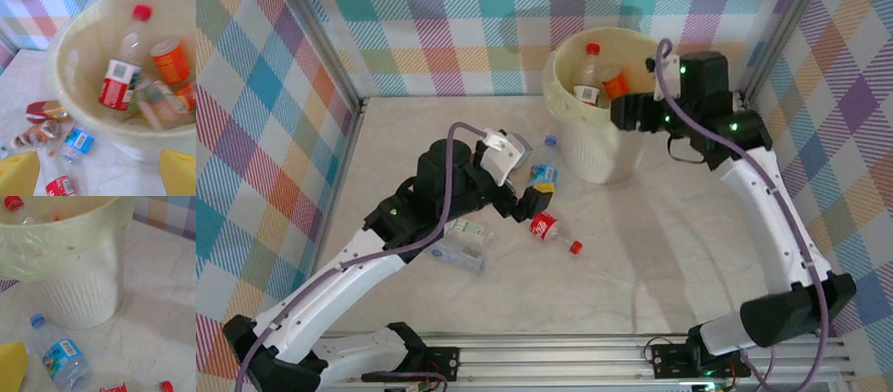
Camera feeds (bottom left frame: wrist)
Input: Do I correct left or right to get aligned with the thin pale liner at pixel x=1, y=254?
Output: left
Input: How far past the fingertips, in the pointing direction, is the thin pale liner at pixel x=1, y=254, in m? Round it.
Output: roughly 0.18 m
